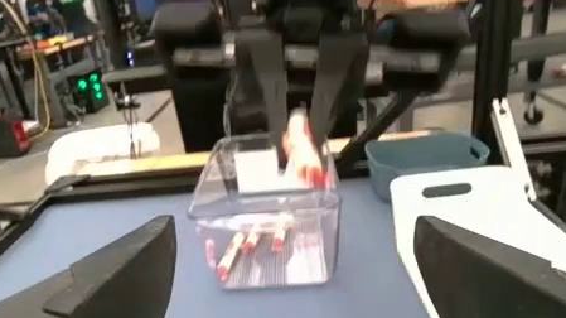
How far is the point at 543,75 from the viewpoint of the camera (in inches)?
108.40

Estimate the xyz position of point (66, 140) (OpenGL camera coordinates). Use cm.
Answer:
(-98.5, 8.4, -179.4)

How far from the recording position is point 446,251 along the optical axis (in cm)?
9.3

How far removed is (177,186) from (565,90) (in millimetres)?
3901

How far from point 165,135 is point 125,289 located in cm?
345.1

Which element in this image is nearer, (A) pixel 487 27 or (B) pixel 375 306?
(B) pixel 375 306

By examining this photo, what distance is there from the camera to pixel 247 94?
0.27 meters

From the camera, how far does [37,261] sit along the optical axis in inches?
20.82

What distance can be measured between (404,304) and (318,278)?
0.09 metres

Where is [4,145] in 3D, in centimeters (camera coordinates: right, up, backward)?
(-256.5, 12.4, -359.1)

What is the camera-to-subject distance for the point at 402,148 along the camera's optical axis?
0.64m

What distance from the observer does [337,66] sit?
24.4 cm

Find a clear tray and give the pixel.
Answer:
(266,229)

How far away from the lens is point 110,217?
0.62 m

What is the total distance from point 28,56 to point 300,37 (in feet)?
15.71

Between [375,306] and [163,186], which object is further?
[163,186]

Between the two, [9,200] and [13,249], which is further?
[9,200]

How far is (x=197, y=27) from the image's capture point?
25.0 cm
